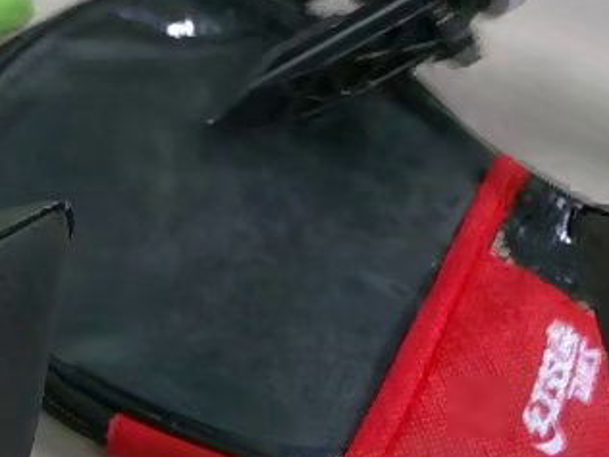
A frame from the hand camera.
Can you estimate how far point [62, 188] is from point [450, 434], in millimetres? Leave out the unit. 128
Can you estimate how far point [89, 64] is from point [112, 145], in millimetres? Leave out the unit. 39
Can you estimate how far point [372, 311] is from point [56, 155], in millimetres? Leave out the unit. 106
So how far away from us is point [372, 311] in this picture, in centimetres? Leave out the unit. 22.0
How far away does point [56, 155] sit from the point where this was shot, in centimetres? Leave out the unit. 22.9
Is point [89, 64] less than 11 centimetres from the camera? no
